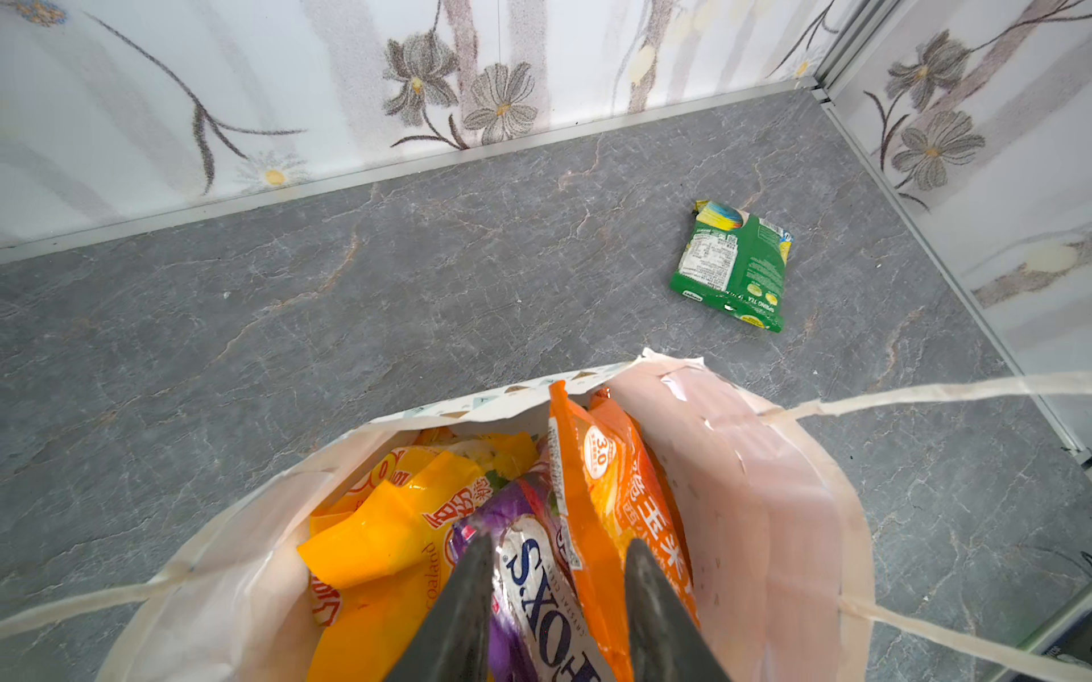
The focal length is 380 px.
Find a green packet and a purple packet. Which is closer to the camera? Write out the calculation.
Green packet: at (729, 273), depth ≈ 45.3 cm
Purple packet: at (544, 647), depth ≈ 15.0 cm
Compare the depths: 15.0 < 45.3
Closer: purple packet
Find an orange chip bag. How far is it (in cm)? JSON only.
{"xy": [582, 456], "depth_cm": 11.7}
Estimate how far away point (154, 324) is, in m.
0.376
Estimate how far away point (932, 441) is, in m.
0.453
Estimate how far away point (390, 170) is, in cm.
47.8
